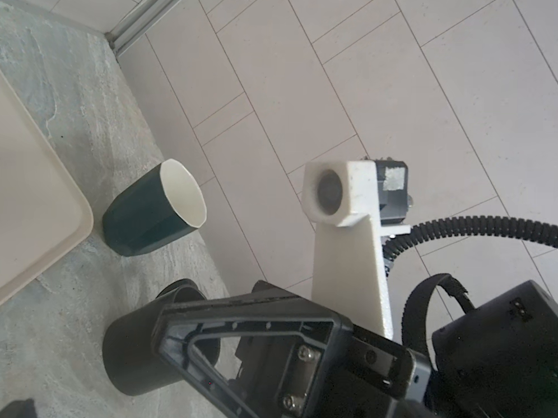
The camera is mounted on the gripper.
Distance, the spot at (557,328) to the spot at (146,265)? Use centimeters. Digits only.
40.9

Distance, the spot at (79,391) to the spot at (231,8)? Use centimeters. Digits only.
58.9

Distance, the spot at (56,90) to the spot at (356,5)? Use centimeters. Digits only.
46.4

